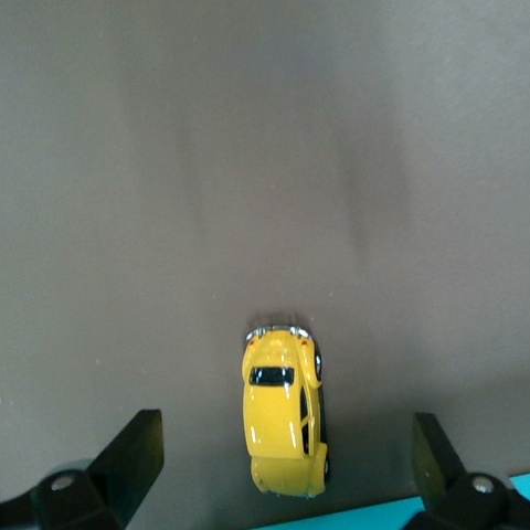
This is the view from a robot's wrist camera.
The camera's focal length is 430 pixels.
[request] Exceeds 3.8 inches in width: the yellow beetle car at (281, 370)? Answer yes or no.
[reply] no
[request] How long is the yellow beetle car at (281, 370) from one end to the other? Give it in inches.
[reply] 4.0
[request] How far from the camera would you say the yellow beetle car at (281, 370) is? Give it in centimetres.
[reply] 24.7
